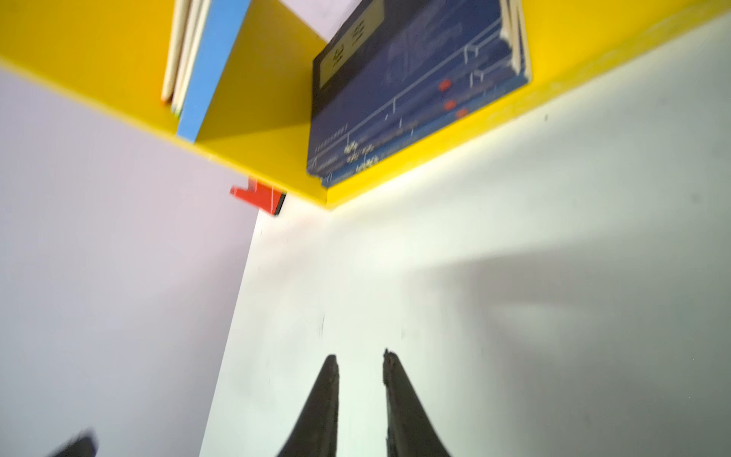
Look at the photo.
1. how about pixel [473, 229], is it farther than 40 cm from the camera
no
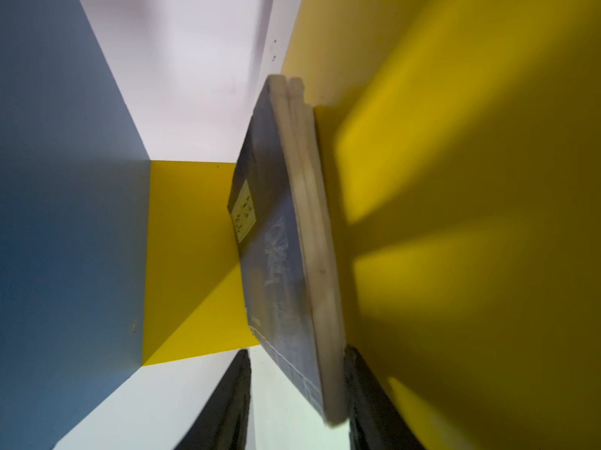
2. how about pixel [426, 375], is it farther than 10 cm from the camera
no
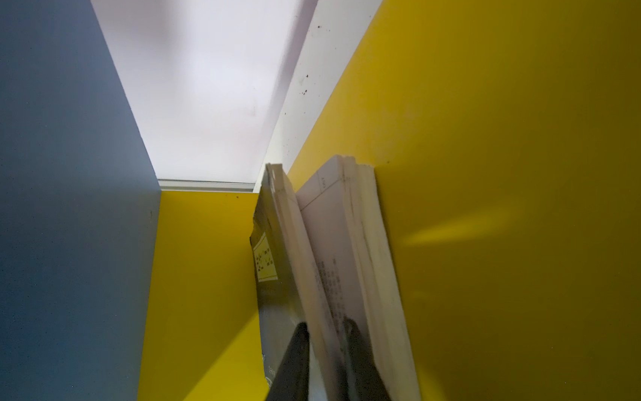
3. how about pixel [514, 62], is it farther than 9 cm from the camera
no
